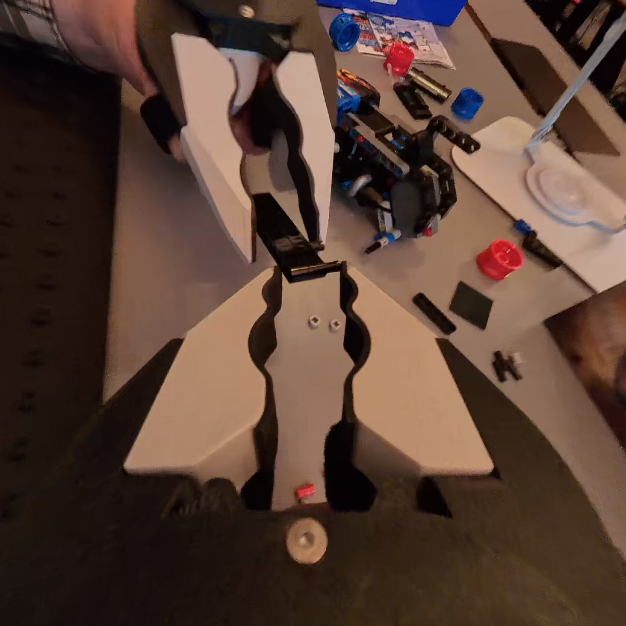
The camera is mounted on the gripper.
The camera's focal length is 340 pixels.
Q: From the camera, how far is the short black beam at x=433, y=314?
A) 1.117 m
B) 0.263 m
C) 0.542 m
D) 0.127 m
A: B)
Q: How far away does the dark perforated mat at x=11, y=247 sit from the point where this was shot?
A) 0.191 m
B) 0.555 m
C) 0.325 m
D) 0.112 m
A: A)
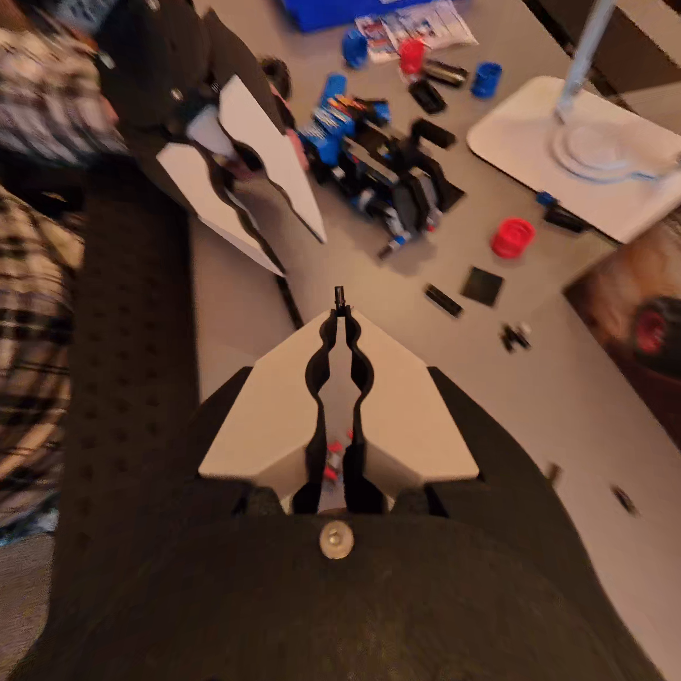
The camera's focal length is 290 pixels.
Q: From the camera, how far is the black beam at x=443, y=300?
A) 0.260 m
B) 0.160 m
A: A)
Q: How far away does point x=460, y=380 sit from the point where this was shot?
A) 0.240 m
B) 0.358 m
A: A)
